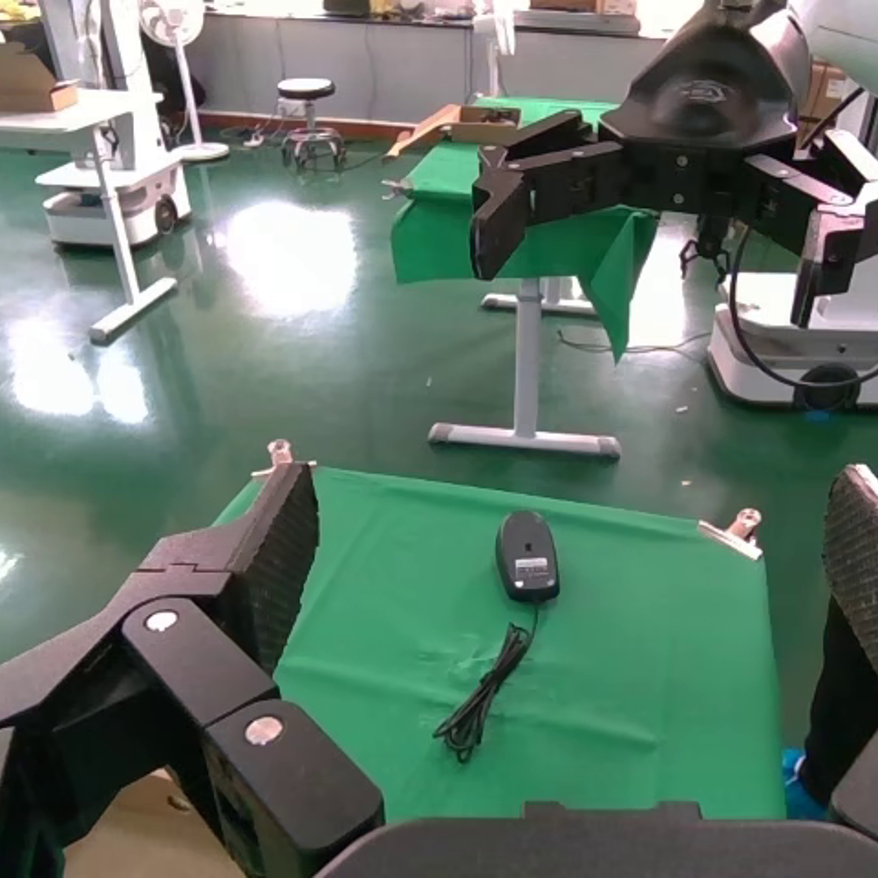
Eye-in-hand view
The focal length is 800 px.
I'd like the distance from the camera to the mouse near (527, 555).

0.945 m.

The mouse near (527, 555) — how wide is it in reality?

0.072 m.

